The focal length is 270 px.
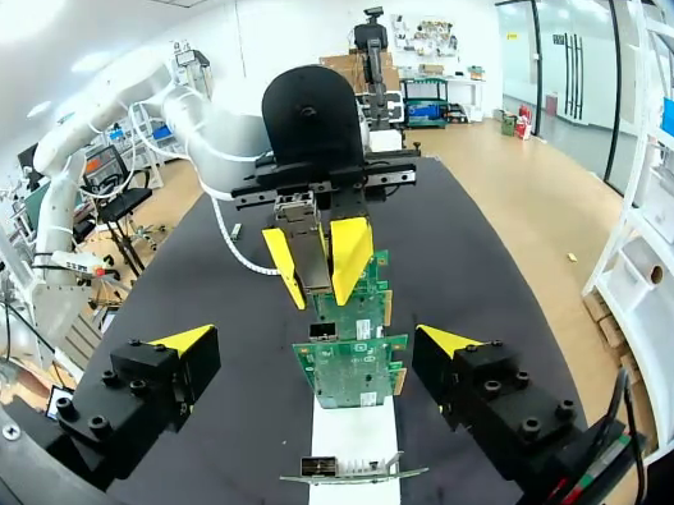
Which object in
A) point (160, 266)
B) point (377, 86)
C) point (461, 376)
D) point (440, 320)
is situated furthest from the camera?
point (377, 86)

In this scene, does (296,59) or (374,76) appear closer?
(374,76)

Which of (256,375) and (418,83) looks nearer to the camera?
(256,375)

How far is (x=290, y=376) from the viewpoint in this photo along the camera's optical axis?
10.95 inches

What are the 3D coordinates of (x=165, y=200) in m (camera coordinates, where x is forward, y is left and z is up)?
(2.797, 2.102, 0.618)

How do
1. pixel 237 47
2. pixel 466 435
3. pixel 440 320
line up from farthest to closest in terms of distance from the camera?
pixel 237 47
pixel 440 320
pixel 466 435

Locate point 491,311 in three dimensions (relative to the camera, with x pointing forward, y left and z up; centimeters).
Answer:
(30.2, -19.9, -7.8)

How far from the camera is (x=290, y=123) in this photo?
6.70 inches

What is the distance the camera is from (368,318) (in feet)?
0.82

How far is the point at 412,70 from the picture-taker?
334.0 cm

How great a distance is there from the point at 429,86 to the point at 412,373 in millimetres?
4326

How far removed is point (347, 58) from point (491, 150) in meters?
2.11

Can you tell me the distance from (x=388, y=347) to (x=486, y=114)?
197.44 inches

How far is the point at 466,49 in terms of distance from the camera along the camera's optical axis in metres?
3.01

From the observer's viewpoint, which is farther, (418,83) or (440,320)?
(418,83)

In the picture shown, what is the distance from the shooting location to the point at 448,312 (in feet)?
1.04

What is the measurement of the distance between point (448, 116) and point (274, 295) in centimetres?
416.3

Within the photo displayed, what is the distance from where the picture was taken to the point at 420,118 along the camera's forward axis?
3420 millimetres

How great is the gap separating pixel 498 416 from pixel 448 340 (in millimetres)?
42

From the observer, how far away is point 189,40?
2806 mm

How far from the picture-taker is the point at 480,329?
0.29 m

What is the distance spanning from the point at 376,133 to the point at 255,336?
1.90 metres

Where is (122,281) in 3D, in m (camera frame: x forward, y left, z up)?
(1.649, 1.704, -0.269)
